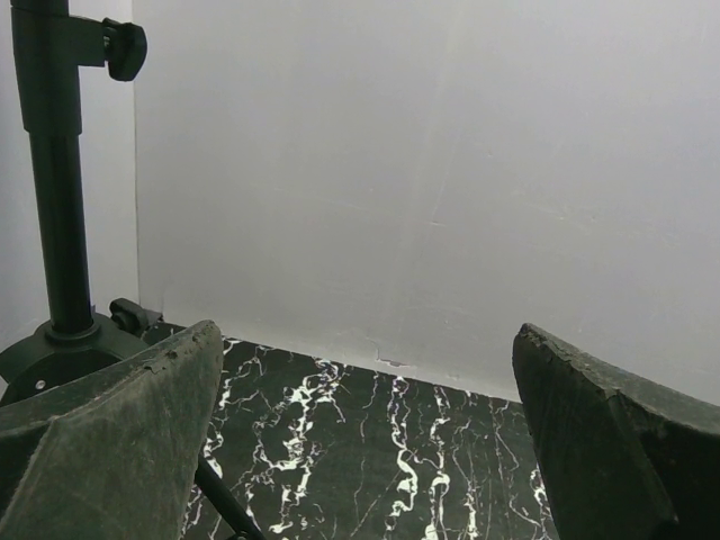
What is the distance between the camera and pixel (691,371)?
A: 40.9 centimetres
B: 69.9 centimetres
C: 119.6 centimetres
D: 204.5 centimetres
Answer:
B
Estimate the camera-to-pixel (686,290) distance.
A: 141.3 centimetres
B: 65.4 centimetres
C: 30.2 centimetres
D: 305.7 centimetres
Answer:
B
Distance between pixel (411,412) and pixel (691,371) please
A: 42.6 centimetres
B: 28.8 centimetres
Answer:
A
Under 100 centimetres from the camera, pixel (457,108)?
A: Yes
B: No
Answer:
A
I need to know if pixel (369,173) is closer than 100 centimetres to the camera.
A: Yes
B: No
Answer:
A
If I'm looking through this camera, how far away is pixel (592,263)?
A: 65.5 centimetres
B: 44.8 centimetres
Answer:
A
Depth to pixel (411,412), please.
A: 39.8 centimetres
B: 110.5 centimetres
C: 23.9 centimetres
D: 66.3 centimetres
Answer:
D
